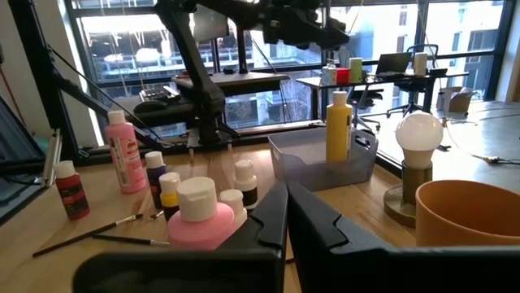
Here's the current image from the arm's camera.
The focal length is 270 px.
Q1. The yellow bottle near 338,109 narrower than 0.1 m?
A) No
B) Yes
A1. B

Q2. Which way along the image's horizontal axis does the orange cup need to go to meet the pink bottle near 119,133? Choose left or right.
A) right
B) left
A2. B

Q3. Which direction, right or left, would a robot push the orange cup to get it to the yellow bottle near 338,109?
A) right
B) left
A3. B

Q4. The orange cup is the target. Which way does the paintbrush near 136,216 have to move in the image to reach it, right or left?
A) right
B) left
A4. A

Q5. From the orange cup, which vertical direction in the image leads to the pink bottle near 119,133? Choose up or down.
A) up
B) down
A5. A

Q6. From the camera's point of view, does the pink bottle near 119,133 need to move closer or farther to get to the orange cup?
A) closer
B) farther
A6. A

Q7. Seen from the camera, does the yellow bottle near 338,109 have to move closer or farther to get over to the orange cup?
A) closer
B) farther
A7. A

